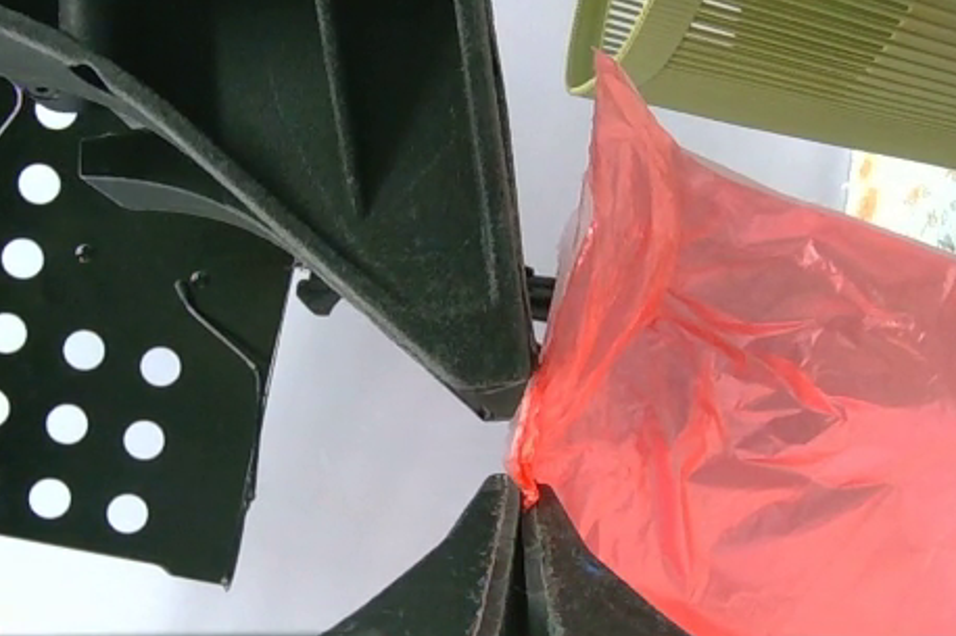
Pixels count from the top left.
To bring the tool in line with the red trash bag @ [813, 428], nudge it right.
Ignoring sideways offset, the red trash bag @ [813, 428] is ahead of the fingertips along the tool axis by 2.7 centimetres.
